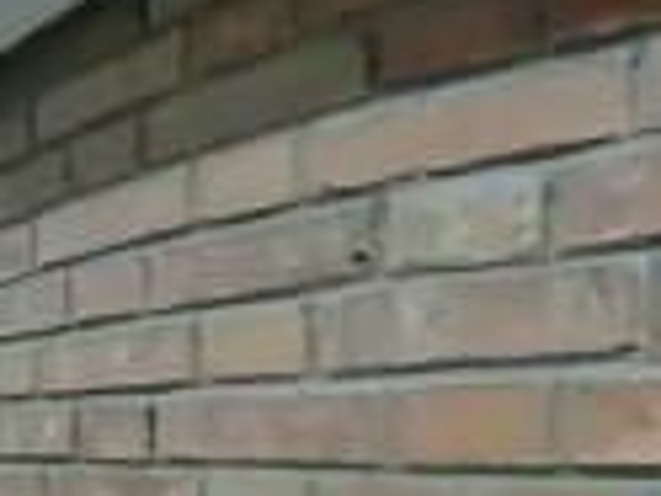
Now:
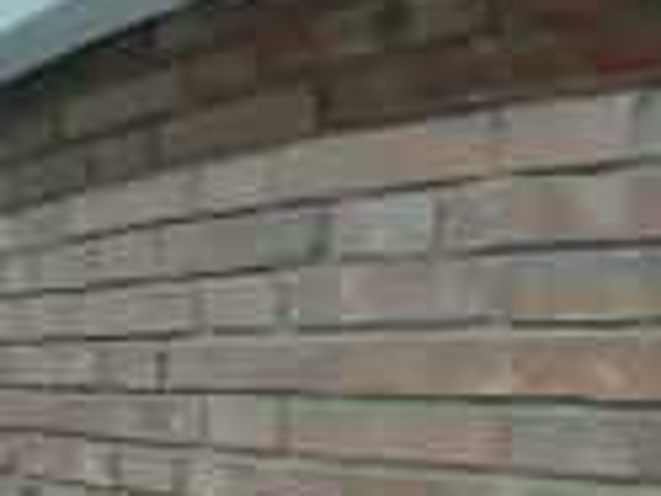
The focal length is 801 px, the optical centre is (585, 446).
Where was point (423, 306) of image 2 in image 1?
[526, 332]
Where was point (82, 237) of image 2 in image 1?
[56, 264]
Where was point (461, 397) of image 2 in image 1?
[586, 468]
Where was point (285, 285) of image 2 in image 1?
[316, 312]
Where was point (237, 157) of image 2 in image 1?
[253, 140]
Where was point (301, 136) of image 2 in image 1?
[343, 102]
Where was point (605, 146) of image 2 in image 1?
out of view
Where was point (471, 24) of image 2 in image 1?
out of view
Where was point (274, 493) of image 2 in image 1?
out of view
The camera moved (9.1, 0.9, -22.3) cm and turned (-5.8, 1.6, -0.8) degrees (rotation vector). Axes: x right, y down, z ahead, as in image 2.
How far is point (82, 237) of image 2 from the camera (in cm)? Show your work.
In image 1: (56, 264)
Lens distortion: too large to triangulate
Depth by eye ≈ 83.2 cm
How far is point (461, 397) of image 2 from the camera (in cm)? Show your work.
In image 1: (586, 468)
Lens distortion: small
Without the rotation = (586, 468) rotated by (5.8, -1.6, 0.8) degrees = (564, 387)
Shift in x = 564 − 461 = 103 px
Pixels from centre = 564 − 585 = -21 px
Depth = (focal length × move right − pixels from centre × move ahead) ÷ shift = (801 × 9.1 − (-21) × (-22.3)) ÷ 103 = (7289.1 − 468.3) ÷ 103 = 6820.8 ÷ 103 = 66.2 cm
